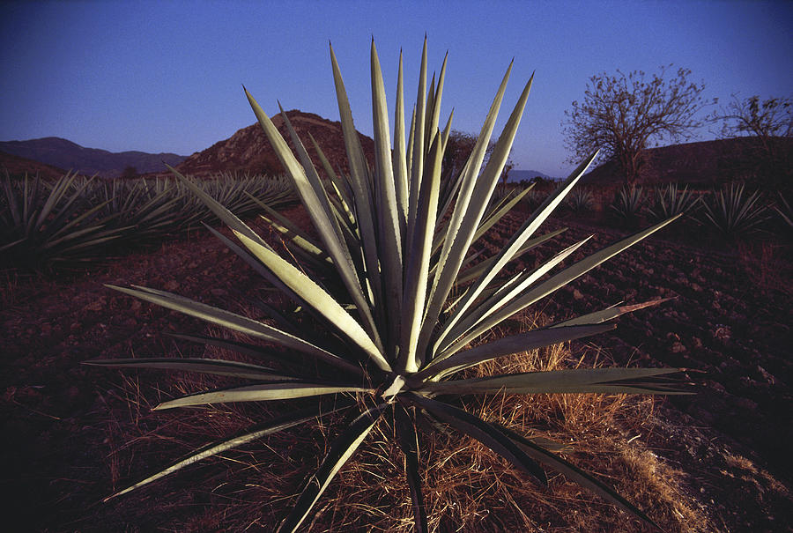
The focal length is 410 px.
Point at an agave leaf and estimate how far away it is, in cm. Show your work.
Position in the image: (387, 203)
Opposite edges: (374, 41), (397, 340)
Size in pixels = √((397 - 374)² + (340 - 41)²) = 300 px
Real size ≈ 92.0 cm
Depth = focal length × real size / size in pixels = 410 × 92.0 / 300 = 125.7 cm
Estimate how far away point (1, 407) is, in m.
1.69
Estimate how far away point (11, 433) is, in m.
1.57
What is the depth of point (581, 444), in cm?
137.1
